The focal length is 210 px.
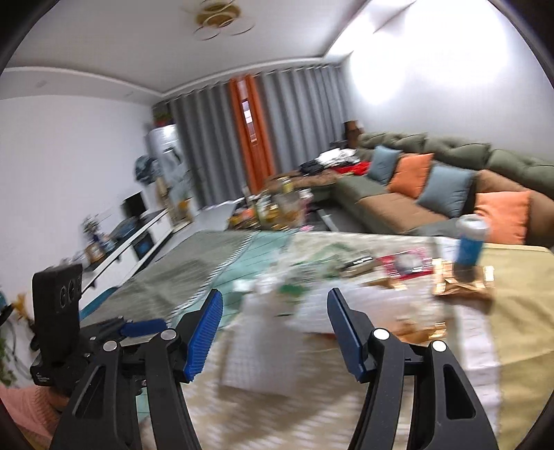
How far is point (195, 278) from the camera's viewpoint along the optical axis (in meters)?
0.367

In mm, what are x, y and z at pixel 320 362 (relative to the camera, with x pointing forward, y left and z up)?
(188, -48, -128)

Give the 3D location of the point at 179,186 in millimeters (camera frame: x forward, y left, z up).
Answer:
(3209, 1579, 868)

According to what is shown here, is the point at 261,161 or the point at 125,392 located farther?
the point at 261,161

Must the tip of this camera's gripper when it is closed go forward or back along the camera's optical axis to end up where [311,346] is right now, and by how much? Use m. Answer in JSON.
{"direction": "forward", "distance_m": 0.082}

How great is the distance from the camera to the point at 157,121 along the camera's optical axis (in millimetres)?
2912

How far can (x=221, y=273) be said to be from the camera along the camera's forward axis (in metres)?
0.369

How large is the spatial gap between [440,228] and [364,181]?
46.48 inches

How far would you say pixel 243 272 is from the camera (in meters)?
0.363

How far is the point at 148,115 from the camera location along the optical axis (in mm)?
2915

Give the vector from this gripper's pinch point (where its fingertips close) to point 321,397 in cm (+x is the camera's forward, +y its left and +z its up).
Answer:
(2.4, -4.2, -11.0)

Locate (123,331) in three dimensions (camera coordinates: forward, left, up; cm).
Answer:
(17.6, 16.8, -10.4)

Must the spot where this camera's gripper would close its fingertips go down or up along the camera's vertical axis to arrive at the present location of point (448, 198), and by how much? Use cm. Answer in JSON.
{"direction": "up", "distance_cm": 29.3}

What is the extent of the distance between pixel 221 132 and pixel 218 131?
0.057 metres

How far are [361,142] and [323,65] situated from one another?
1.775m

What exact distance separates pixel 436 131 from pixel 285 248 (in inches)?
81.79

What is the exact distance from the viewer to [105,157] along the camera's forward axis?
1.912m

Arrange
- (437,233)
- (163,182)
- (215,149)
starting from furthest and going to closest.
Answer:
1. (215,149)
2. (163,182)
3. (437,233)

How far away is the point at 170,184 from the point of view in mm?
3135

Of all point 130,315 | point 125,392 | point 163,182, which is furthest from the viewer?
point 163,182

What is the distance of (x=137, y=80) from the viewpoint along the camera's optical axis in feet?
5.923

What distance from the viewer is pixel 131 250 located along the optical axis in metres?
1.905

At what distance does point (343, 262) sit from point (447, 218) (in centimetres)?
117.6

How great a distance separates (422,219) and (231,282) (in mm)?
1204

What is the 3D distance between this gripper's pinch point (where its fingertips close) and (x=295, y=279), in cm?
19.8

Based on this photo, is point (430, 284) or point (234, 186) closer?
point (430, 284)

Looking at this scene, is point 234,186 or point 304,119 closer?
point 304,119
